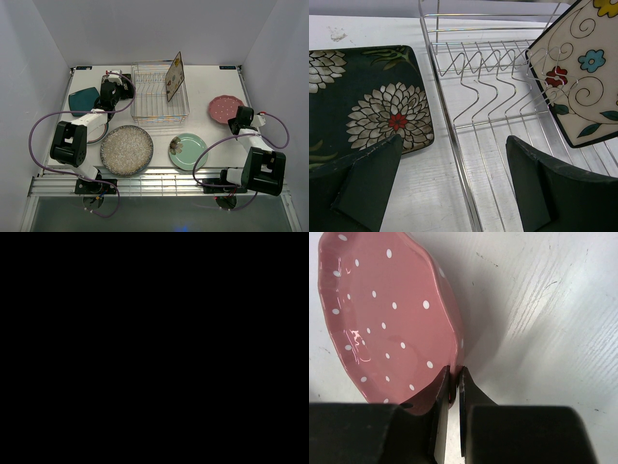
Q: The surface at (562, 260) and the pink dotted plate at (381, 319): which of them is farther from the lens?
A: the pink dotted plate at (381, 319)
Q: Tell me the distance from the viewpoint to the surface at (468, 269).
A: 170 mm
Q: Nearer to camera: the surface at (544, 286), or the surface at (357, 344)?
A: the surface at (544, 286)
Q: How far from the camera would you say the surface at (453, 391) is?
A: 130 mm
Q: depth from camera for the surface at (556, 273)
A: 139 mm
Q: Let me check the distance from the pink dotted plate at (381, 319) to the surface at (468, 269).
A: 90 mm
Q: Estimate the camera's range to the surface at (572, 336).
A: 142 mm
